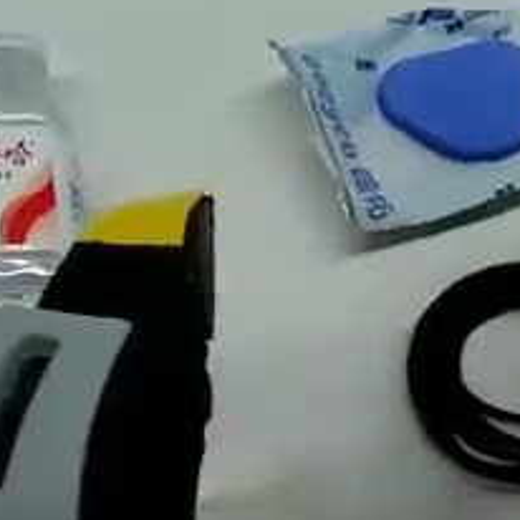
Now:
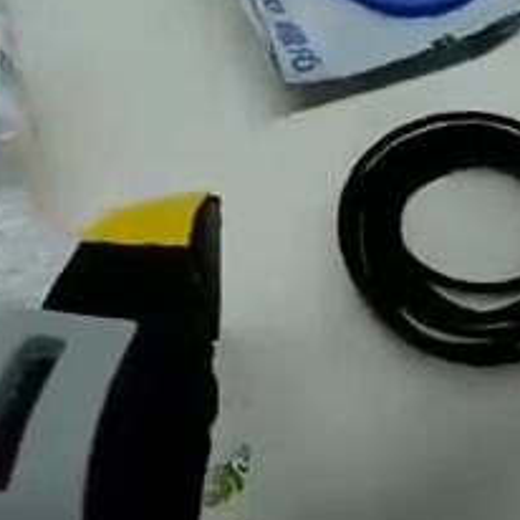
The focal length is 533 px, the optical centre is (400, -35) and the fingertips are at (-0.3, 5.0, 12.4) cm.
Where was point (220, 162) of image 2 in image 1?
[288, 295]
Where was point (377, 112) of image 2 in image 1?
[442, 260]
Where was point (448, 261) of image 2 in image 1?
[496, 394]
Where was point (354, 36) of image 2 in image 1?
[423, 183]
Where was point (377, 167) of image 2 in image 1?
[441, 309]
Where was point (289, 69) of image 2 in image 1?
[364, 218]
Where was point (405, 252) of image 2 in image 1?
[462, 385]
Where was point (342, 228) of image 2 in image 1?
[409, 367]
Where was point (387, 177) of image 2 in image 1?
[449, 317]
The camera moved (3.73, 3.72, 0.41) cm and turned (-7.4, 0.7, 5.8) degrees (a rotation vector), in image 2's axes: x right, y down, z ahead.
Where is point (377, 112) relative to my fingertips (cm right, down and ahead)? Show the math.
Match in image 1: (442, 260)
Lens distortion: too large to triangulate
Estimated depth ≈ 23.1 cm
Right of the camera ≈ -1.0 cm
Down from the camera ≈ 6.6 cm
From the fingertips = (right, down, depth) - fingertips = (-1.0, 6.6, 23.1) - (-0.3, 5.0, 12.4) = (-0.7, 1.6, 10.7) cm
Is that point where the fingertips would close? no
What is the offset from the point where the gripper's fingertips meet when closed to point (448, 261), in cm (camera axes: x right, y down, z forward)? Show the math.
Match in image 1: (496, 394)
Lens distortion: too large to triangulate
Estimated depth ≈ 18.7 cm
Right of the camera ≈ 1.9 cm
Down from the camera ≈ 11.7 cm
From the fingertips = (right, down, depth) - fingertips = (1.9, 11.7, 18.7) - (-0.3, 5.0, 12.4) = (2.2, 6.7, 6.3) cm
Is that point where the fingertips would close? no
